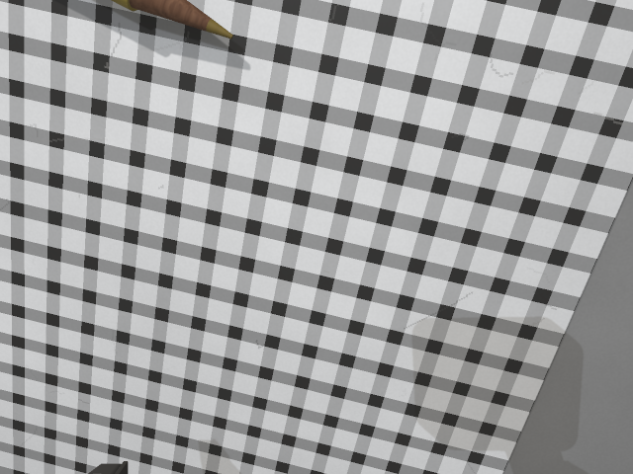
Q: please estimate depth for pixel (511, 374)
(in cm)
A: ~15.0 cm
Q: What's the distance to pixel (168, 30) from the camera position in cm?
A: ~12.9 cm
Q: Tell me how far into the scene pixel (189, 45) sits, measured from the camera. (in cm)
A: ~13.0 cm
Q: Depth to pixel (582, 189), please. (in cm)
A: ~13.0 cm
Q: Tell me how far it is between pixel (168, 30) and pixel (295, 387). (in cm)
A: ~10.8 cm
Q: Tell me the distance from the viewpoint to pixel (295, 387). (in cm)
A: ~16.1 cm
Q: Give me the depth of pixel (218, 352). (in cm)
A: ~16.0 cm
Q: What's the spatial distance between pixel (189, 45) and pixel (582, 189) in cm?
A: ~10.5 cm
